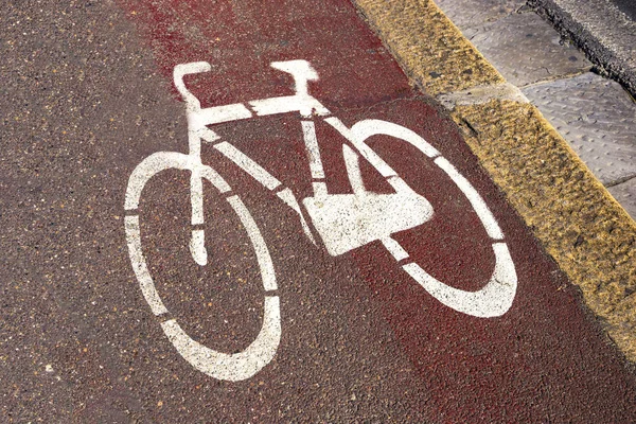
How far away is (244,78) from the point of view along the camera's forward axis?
4.13 metres

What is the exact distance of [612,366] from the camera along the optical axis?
2998 mm

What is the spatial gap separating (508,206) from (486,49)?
1502 mm

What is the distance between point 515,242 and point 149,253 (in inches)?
72.7

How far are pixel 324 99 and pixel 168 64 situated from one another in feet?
3.35

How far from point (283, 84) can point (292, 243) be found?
125 centimetres

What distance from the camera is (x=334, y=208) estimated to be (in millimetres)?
3482

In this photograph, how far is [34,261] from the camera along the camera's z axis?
3.12 metres

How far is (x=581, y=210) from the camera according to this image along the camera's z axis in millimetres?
3561

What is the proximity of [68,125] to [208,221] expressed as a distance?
107cm

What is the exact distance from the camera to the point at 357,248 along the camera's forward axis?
131 inches

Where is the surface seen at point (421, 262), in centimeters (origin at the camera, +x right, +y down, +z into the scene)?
(51, 25, 329)

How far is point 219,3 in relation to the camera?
469cm

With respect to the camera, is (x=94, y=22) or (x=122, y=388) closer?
(x=122, y=388)

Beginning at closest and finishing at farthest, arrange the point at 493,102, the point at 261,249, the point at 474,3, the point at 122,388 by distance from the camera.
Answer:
the point at 122,388, the point at 261,249, the point at 493,102, the point at 474,3

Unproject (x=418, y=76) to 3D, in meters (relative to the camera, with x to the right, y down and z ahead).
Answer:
(0.65, -0.88, 4.31)

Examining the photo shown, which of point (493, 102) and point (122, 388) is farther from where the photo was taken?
point (493, 102)

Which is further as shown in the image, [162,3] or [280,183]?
[162,3]

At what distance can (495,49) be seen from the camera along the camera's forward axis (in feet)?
15.1

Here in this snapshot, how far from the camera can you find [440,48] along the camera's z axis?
452cm

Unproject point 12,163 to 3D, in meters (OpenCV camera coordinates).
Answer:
(-1.62, -0.26, 3.51)

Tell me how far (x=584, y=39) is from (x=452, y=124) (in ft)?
4.52

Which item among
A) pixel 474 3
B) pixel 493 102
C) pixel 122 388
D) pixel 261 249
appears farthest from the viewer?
pixel 474 3
